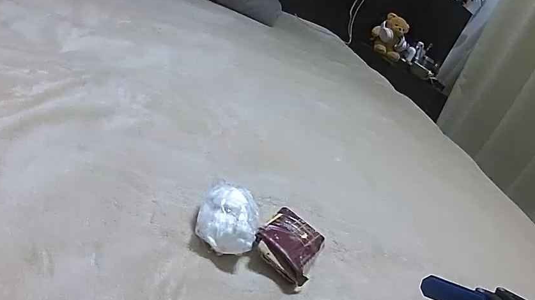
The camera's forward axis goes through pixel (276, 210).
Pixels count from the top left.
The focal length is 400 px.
1. where is the dark red wrapper packet relative to the camera? answer as x, y, z in inches, using x right, y down, z forward.
(0.3, 1.2, 12.7)
2. Where would the crumpled white plastic wad be in the camera's coordinate system (x right, y down, z forward)? Give x, y, z in inches.
(-1.6, 0.3, 11.7)
